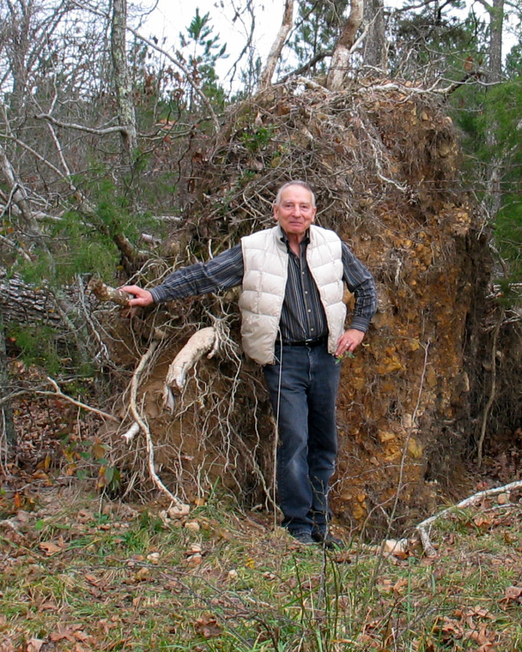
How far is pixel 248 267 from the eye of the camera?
15.5 ft

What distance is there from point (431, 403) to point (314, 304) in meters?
2.71

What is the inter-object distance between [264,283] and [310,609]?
2.20 meters

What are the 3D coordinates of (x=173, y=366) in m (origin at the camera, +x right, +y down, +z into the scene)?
(-0.62, 0.29, 4.95)

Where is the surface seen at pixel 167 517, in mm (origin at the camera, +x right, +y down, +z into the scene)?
(-637, 1307, 4793)

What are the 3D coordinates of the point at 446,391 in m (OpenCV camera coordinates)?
(1.87, 0.67, 7.09)

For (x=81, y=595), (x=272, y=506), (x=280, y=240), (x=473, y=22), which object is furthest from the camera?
(x=473, y=22)

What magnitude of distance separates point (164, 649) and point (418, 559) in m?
2.05

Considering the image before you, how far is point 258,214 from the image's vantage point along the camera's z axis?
5801 mm

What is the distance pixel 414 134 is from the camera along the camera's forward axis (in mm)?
6855

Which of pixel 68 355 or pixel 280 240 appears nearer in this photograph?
pixel 280 240

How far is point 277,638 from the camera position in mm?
2865

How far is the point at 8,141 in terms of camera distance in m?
7.62

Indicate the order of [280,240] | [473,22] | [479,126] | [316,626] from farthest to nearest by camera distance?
[473,22], [479,126], [280,240], [316,626]

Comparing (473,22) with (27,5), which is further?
(473,22)

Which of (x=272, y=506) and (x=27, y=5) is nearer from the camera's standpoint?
(x=272, y=506)

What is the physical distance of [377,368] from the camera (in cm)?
629

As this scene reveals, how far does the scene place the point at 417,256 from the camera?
6.62 metres

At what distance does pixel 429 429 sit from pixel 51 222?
4.01m

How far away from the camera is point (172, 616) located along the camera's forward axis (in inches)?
135

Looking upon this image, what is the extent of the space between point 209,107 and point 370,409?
3235 mm

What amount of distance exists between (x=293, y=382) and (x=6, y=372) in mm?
3011

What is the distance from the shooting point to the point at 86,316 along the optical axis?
6.16 meters
